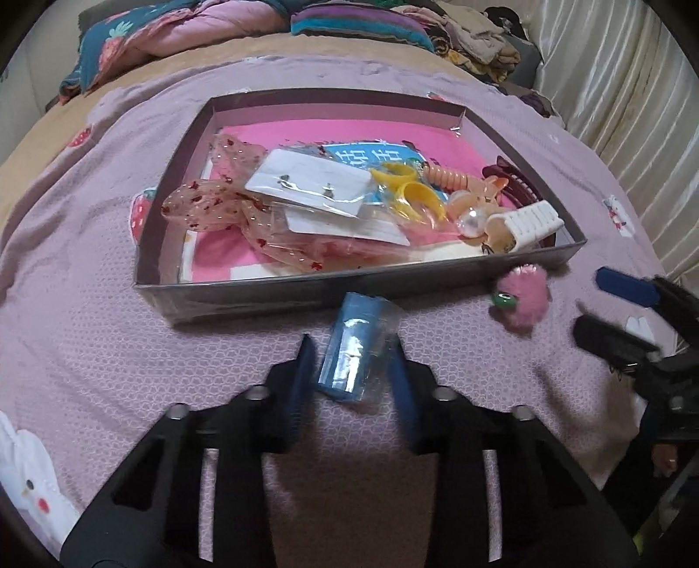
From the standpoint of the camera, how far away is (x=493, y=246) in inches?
6.41

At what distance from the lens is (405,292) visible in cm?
13.6

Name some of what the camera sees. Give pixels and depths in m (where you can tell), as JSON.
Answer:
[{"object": "sheer pink ribbon bow", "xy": [209, 205], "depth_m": 0.131}, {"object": "purple blanket", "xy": [88, 349]}, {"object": "tray", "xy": [245, 297], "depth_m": 0.109}, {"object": "pearl bead", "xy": [470, 226], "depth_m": 0.169}, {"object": "plastic sleeve", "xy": [308, 187], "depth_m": 0.137}]

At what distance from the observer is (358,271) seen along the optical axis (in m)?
0.109

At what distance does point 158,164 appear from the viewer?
0.180 metres

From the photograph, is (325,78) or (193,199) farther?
(325,78)

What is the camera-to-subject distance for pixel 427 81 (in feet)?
1.335

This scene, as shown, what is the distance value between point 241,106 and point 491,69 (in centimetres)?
179.4

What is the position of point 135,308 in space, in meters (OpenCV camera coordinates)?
(-0.124, 0.018, 0.120)

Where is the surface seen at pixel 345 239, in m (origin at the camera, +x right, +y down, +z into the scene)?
(-0.002, -0.019, 0.132)

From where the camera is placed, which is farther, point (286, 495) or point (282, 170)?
point (282, 170)

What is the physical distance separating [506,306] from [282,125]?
0.836 feet

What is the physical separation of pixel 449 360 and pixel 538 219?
0.119 metres

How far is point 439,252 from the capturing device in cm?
16.6

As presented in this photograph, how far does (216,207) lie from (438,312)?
0.449 feet

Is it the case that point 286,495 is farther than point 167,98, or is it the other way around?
point 167,98

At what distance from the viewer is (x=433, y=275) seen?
0.127 meters

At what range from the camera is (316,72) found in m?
0.343
